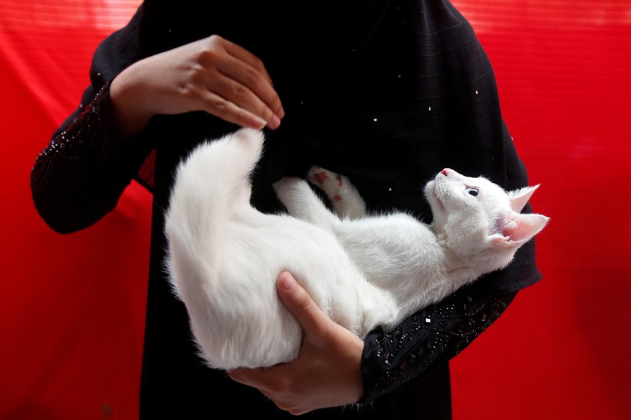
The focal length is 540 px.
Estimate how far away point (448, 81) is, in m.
0.683
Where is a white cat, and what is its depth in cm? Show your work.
Position in the image: (320, 252)
Edge pixels: (168, 260), (545, 223)
Size in pixels = √((545 − 168)² + (260 − 223)²) = 379 px
True size ≈ 41.0 cm
Distance from the camera = focal length × true size / size in pixels = 540 × 41.0 / 379 = 58.4 cm
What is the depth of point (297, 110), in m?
0.646
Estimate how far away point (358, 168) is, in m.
0.657
